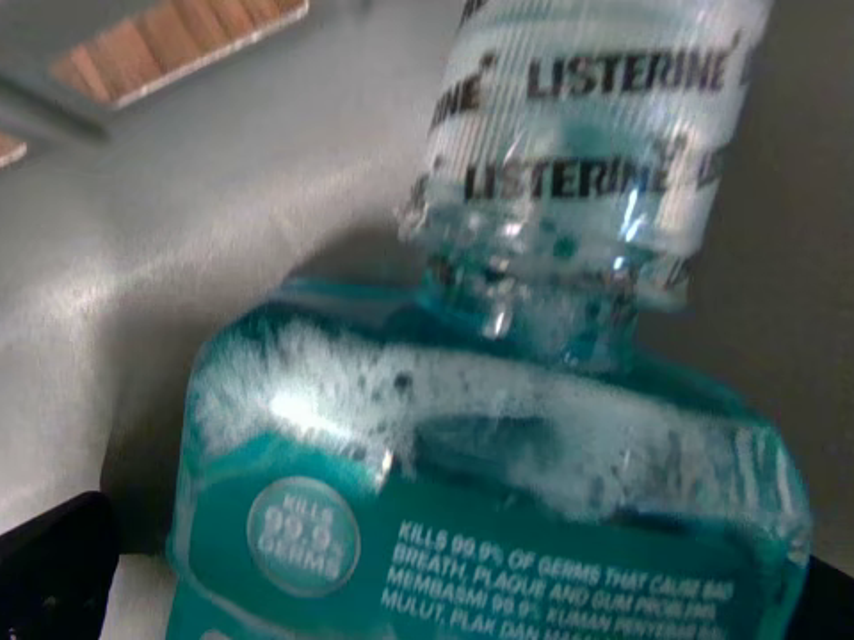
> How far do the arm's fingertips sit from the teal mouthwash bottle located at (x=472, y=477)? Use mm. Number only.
39
